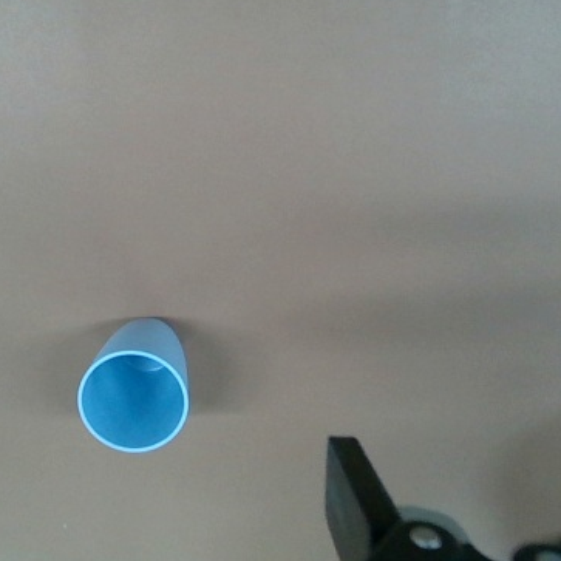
How far away along the pointing direction is the cup at pixel (135,385) from the gripper fingertips?
A) 0.328m B) 0.593m
A
Give me the side offset to the cup at pixel (135,385), measured from the fingertips.
A) right 0.037m B) left 0.037m
B
